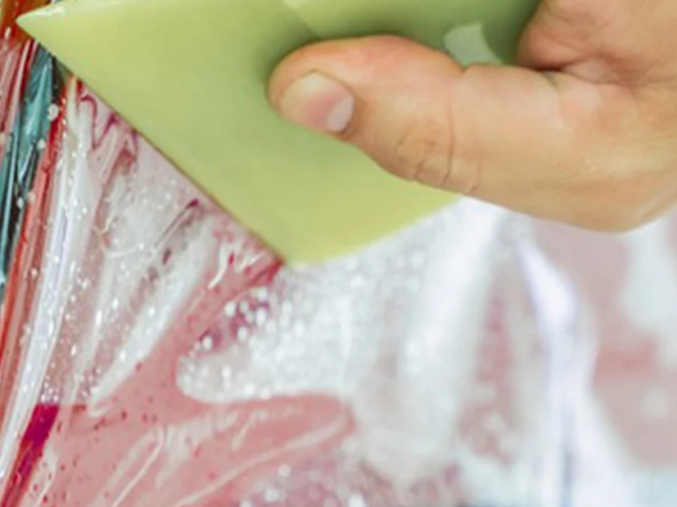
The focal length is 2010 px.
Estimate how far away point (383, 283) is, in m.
0.44
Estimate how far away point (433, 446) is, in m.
0.46
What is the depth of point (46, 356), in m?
0.37
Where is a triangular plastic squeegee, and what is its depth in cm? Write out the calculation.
Pixel: (240, 43)
Endpoints: (102, 98), (530, 15)
Apparent size = sqrt((530 - 102)**2 + (98 - 15)**2) = 436 px
True size ~ 7.6 cm
Depth = focal length * true size / apparent size = 2010 * 7.6 / 436 = 35.0 cm
